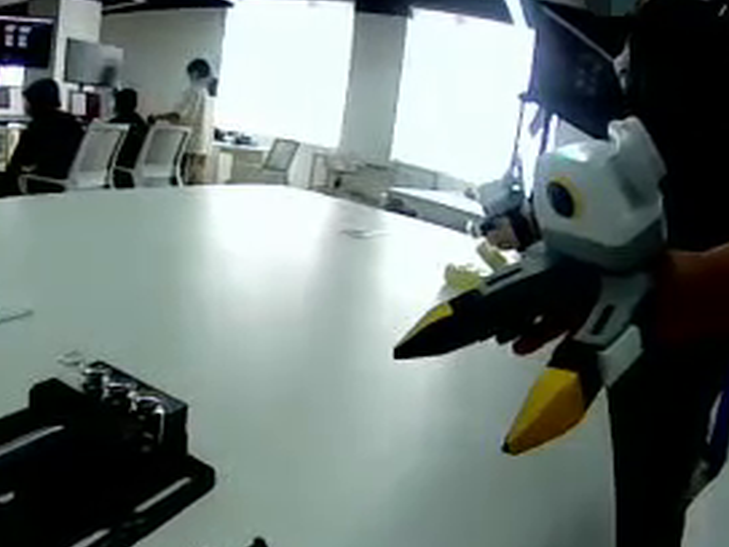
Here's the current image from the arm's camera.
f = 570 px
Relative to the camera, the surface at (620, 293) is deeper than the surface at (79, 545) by eight centimetres.
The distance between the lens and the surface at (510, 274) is thirty-six centimetres.
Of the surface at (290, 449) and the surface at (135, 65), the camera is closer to the surface at (290, 449).
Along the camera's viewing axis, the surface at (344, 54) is five hundred forty-seven centimetres out.
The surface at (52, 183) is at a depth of two hundred sixty-eight centimetres.
